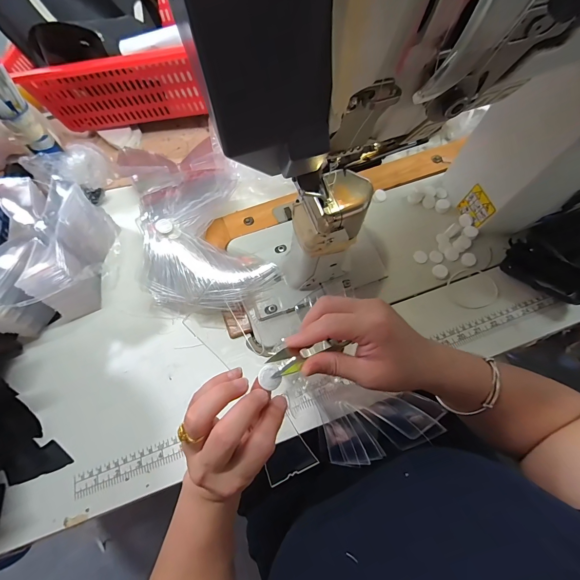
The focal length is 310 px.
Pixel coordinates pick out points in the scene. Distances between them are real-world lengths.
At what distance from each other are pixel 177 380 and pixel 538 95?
548mm

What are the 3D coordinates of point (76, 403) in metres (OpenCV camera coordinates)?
(-0.278, 0.148, 0.409)

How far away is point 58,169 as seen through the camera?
0.513 m

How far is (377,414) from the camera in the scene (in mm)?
380

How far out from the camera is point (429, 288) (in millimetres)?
464

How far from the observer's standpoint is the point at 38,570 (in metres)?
0.843

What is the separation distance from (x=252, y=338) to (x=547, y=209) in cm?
44.8

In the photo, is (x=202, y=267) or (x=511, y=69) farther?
(x=202, y=267)

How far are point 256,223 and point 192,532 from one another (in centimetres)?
39.0

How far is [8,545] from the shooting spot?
343mm

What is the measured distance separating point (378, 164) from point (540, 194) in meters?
0.241

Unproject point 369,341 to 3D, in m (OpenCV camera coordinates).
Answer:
(0.063, 0.040, 0.247)

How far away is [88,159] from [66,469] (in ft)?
1.546

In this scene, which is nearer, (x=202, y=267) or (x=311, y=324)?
(x=311, y=324)

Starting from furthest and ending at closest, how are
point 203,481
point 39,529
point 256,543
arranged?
point 256,543 → point 39,529 → point 203,481

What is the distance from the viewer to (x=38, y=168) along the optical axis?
0.503m

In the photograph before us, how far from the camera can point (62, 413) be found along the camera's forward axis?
0.404m

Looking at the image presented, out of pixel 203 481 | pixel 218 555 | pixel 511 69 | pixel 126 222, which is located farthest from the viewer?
pixel 126 222

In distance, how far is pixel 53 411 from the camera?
1.332 ft

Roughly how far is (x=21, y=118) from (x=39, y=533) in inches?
21.48

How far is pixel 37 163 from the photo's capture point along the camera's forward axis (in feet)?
1.631

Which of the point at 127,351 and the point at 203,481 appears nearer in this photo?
the point at 203,481

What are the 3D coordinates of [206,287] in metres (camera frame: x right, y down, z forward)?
(-0.112, -0.003, 0.420)
